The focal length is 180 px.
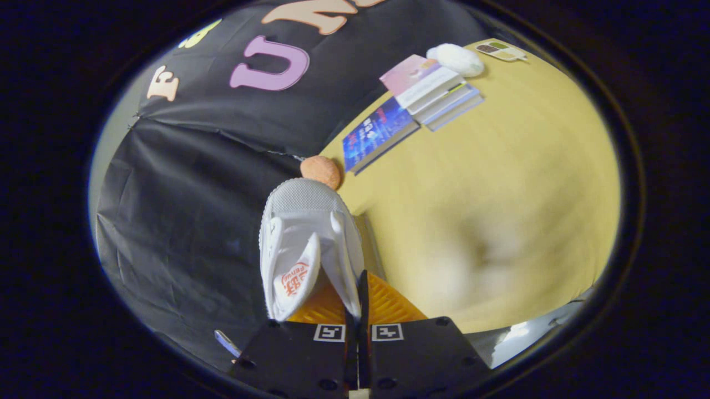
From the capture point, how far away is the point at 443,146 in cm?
34.7

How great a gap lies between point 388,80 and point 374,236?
0.507 metres

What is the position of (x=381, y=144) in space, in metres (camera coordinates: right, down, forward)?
(0.057, -0.188, 0.457)

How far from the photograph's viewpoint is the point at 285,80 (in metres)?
0.537

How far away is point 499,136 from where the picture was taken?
0.807 feet

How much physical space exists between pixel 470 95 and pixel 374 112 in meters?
0.331

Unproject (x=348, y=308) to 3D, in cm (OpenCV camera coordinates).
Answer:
(-0.6, 6.7, 8.9)

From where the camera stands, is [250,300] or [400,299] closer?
[400,299]

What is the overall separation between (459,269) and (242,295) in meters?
0.780

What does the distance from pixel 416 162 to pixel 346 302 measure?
38.0 centimetres

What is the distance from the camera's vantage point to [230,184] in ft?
2.345

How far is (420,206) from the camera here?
36.7cm

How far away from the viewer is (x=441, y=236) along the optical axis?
12.34 inches

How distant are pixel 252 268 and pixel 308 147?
0.760 m

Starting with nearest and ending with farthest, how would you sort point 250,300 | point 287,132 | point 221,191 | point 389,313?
point 389,313, point 250,300, point 221,191, point 287,132

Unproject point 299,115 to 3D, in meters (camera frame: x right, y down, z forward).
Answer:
(-0.289, -0.499, 0.734)

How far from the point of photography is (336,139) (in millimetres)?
766

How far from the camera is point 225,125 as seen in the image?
66.3 cm

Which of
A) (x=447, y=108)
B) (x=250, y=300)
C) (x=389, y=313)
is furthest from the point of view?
(x=250, y=300)

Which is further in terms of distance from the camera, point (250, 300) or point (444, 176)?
point (250, 300)

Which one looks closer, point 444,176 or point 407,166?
point 444,176

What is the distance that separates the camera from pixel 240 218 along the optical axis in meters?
0.699

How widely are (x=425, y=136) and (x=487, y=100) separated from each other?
199 mm
